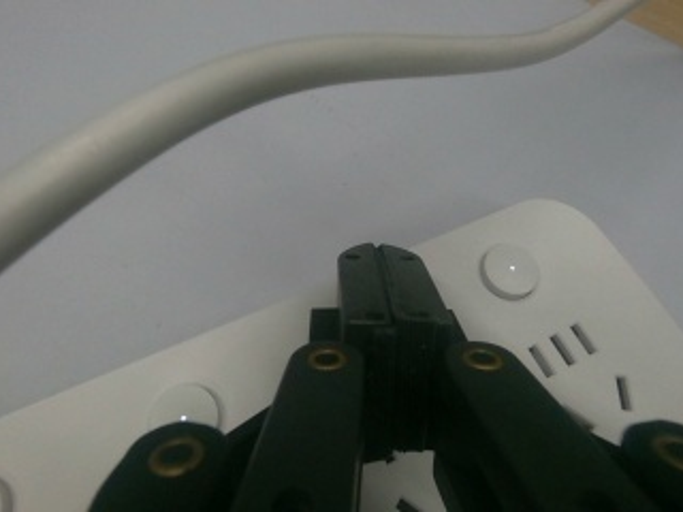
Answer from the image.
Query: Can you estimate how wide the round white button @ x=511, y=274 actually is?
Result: Just about 1.4 cm.
